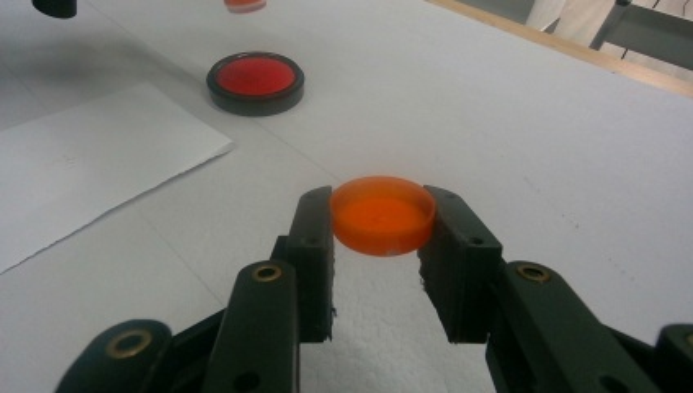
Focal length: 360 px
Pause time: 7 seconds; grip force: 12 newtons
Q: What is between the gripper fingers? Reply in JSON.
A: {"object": "orange round cap-like piece", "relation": "between", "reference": "gripper fingers"}
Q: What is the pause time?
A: 7 seconds
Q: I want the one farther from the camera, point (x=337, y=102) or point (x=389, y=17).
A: point (x=389, y=17)
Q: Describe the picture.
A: A dark two-fingered gripper is over a white surface, with round orange and red items and a sheet of white paper in view.
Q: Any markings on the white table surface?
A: Yes, the white surface has thin, faint lines and a few small dark specks.
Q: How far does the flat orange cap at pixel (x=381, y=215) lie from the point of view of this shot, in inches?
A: 3.8
